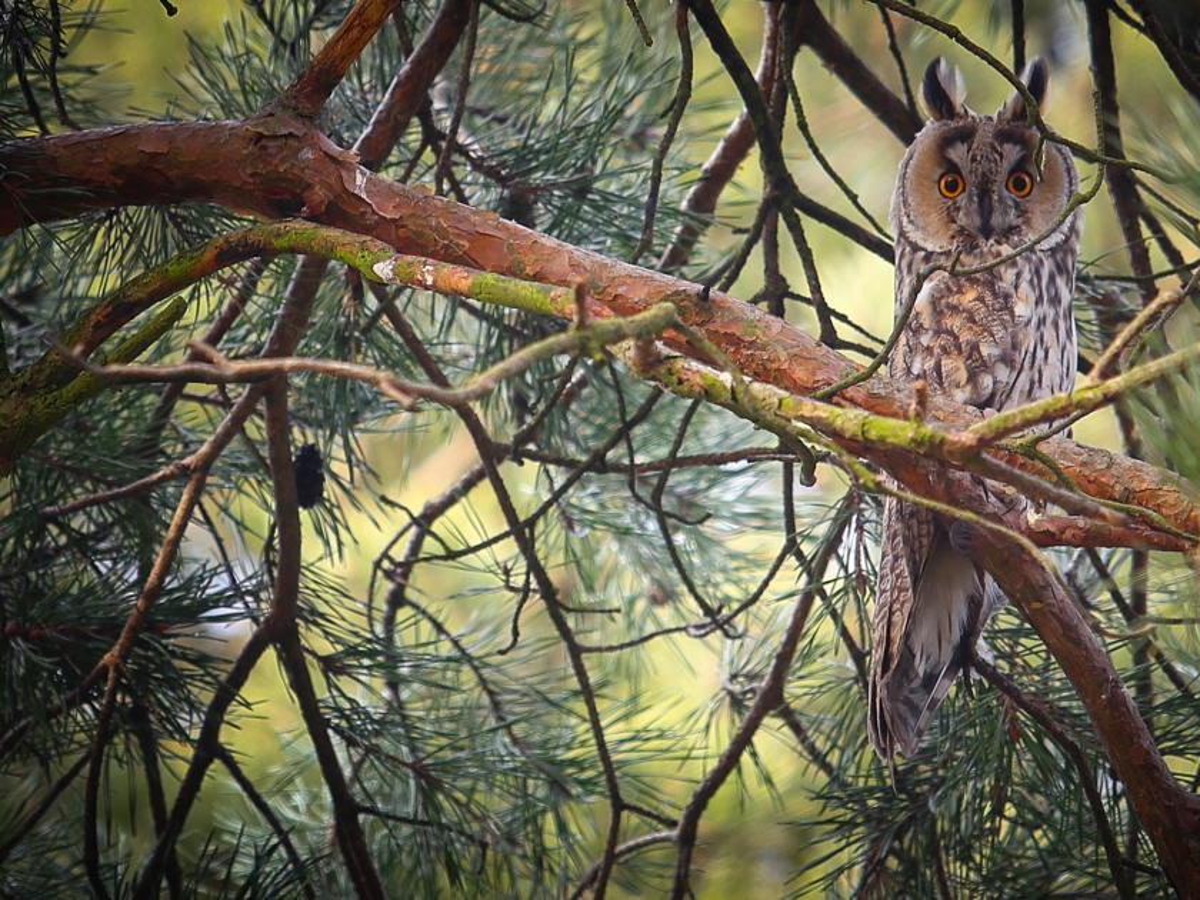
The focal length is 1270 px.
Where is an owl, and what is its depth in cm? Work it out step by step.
Position in the image: (966, 362)
Edge pixels: (909, 756), (1029, 65)
Size in the image = √((1029 - 909)² + (756 - 65)²) = 701 px
Actual size ≈ 37.0 cm
Depth = focal length × actual size / size in the image = 1270 × 37.0 / 701 = 67.0 cm
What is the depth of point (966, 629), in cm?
63.1
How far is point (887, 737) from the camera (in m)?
0.595
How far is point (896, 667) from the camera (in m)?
0.613
